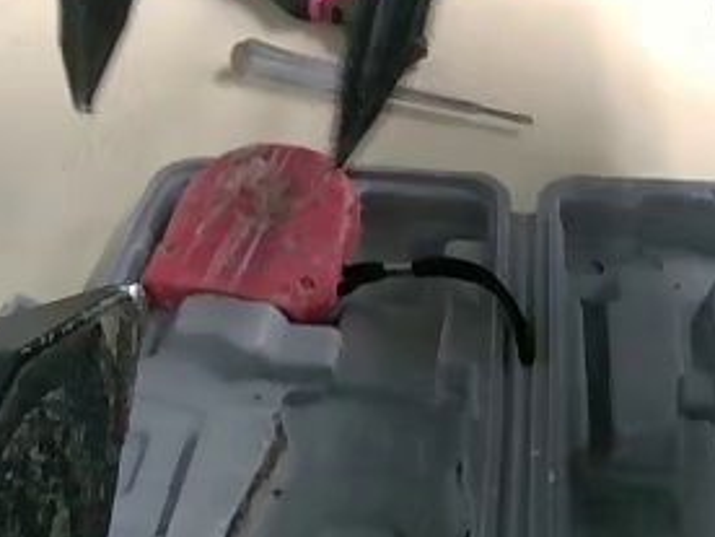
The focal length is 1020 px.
> How far is pixel [586, 374] from where the picture was taken?
(A) 7 centimeters
(B) 27 centimeters
(C) 3 centimeters
(D) 13 centimeters
B
> Which is nearer to the camera, would you say: pixel [294, 468] or pixel [117, 265]?
(A) pixel [117, 265]
(B) pixel [294, 468]
B
> Is the tape measure at [255, 232] further back in the scene than pixel [252, 27]?
(A) Yes
(B) No
B
> Give an estimate of the distance between the tape measure at [255, 232] and pixel [117, 265].
(A) 4 centimeters
(B) 1 centimeter
(C) 9 centimeters
(D) 2 centimeters
A
